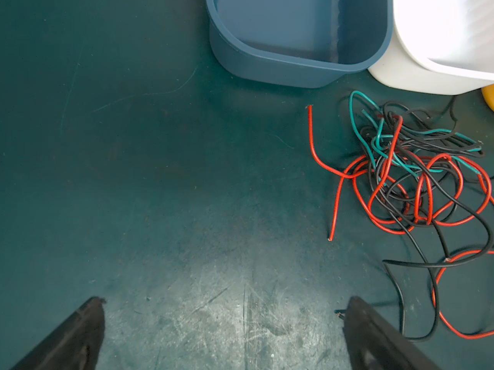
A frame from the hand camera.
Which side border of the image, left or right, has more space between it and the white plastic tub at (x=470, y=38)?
Left
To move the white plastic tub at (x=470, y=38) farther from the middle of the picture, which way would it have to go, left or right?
Right
